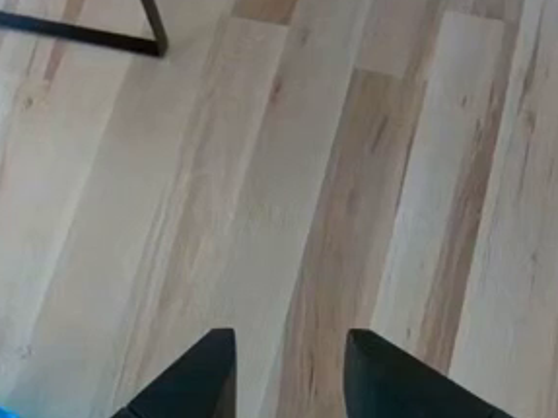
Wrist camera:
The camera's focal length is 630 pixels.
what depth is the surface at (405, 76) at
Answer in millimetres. 378 millimeters.
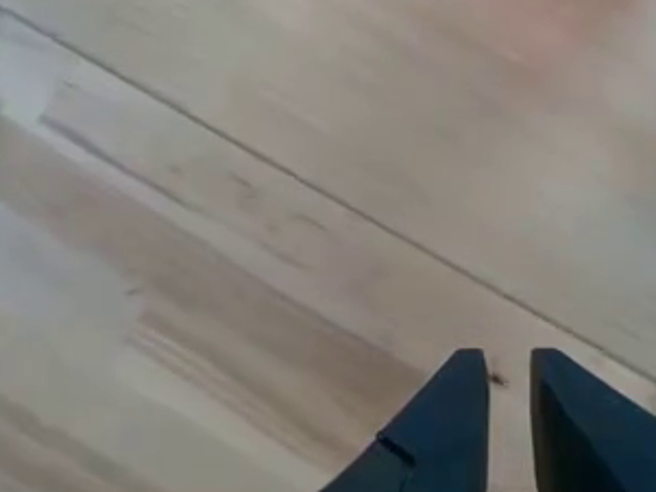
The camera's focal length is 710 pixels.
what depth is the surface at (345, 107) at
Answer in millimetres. 216 millimeters.
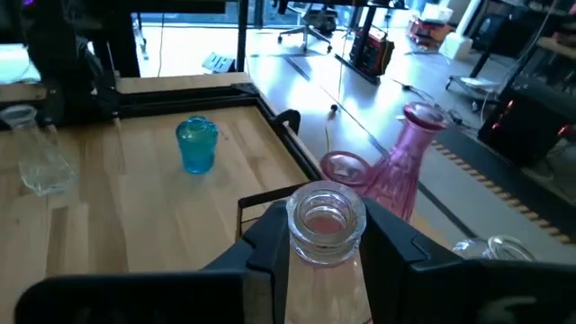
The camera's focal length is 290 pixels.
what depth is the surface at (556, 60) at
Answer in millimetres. 2318 millimeters.
